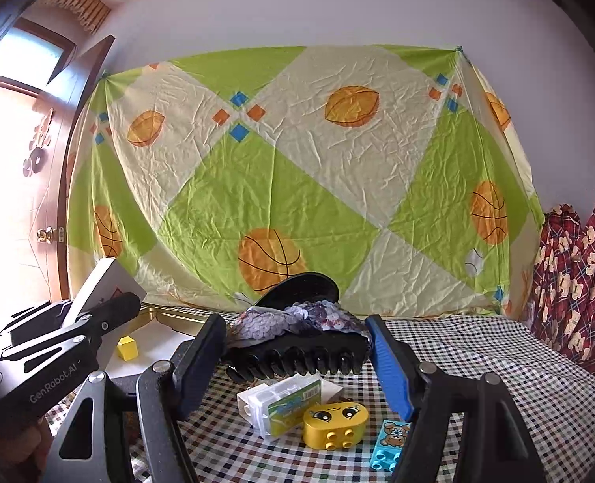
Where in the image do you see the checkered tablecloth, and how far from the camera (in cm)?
[468, 357], 29.6 cm

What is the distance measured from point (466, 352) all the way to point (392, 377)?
373 mm

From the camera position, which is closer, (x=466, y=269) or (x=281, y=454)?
(x=281, y=454)

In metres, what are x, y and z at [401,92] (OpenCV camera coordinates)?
(0.263, -0.381, 0.492)

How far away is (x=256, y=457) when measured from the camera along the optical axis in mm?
149

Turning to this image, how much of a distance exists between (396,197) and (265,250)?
1.012ft

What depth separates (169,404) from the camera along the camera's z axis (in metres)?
0.055

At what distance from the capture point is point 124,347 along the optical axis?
0.894 ft

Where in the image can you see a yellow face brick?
[336,418]

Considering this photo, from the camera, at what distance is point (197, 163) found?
0.528 metres

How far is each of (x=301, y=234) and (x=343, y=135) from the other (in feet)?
0.802

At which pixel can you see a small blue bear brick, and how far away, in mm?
(389, 444), 133 mm

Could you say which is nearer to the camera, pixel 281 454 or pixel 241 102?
pixel 281 454

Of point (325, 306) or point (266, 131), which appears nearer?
point (325, 306)

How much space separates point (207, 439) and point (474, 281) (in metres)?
0.611

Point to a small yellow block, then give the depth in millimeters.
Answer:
(127, 347), 277 millimeters

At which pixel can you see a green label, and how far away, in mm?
(287,405), 186 mm

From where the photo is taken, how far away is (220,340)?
0.100m

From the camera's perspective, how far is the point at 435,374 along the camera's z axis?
0.211 ft

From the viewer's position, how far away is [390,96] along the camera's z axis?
494mm

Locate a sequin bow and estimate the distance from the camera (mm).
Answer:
(298, 342), 99 mm

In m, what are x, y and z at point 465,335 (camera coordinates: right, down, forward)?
(0.340, 0.183, 0.374)

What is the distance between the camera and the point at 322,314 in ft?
0.351
